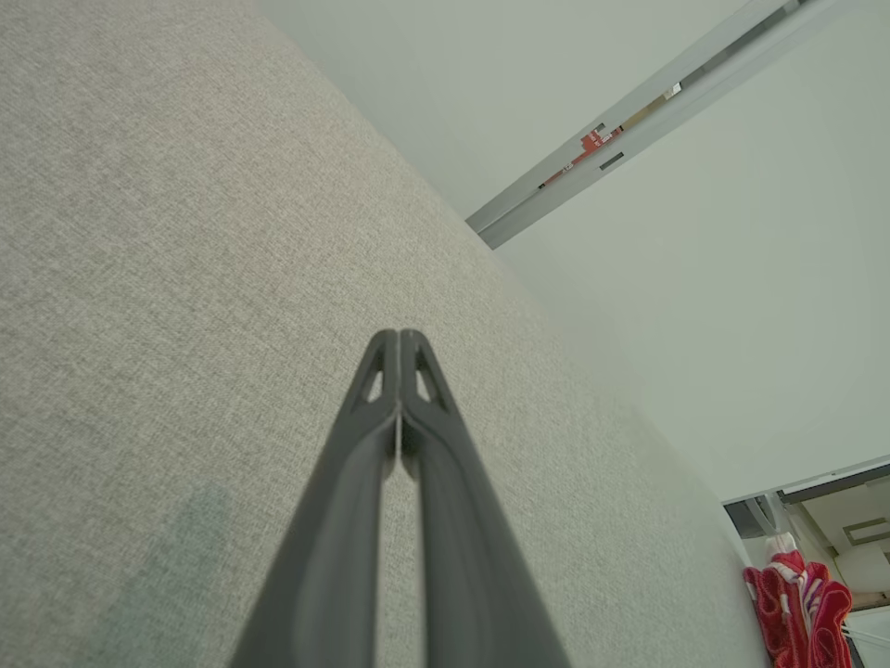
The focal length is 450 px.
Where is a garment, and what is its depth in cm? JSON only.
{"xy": [798, 603], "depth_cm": 43.6}
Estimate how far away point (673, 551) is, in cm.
37.1
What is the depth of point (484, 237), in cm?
76.8
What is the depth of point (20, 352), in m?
0.131
